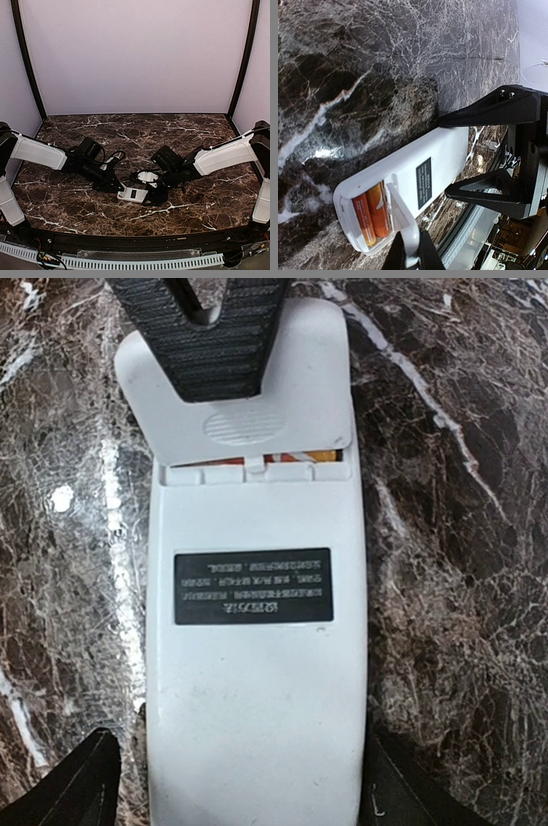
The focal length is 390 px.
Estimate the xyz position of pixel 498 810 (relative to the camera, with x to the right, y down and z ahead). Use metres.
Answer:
(0.074, 0.081, 0.093)

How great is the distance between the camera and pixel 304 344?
0.068 m

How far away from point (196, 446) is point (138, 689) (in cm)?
6.9

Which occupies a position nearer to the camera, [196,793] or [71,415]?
[196,793]

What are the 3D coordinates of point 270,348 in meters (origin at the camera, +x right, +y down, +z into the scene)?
(0.000, -0.037, 0.064)

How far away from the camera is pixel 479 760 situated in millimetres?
96

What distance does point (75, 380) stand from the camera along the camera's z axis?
0.122 metres

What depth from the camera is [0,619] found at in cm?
10.8

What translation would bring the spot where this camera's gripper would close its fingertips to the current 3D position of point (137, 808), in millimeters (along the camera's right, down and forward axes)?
(-32, 27, 4)

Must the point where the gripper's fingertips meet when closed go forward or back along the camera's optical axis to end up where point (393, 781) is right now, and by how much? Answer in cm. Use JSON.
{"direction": "back", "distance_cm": 2.0}

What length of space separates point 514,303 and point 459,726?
16.3 centimetres

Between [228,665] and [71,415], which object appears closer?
[228,665]

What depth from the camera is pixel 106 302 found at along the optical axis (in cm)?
12.8

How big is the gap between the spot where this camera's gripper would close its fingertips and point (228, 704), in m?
0.019

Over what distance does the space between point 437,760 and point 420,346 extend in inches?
5.23

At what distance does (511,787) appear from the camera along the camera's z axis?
0.308ft

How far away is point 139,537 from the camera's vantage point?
111mm

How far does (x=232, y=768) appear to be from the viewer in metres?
0.082

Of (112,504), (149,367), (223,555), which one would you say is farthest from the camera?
(112,504)

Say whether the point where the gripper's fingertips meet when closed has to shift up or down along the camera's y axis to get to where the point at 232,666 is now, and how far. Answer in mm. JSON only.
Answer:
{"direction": "up", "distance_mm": 26}

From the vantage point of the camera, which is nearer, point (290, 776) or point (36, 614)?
point (290, 776)

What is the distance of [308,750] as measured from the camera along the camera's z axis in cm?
8.3

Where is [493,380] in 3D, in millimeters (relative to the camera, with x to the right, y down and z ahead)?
(79, -60, 116)

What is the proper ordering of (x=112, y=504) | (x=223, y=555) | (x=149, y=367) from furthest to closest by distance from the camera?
(x=112, y=504) > (x=223, y=555) > (x=149, y=367)

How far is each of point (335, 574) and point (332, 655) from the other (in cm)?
1.8
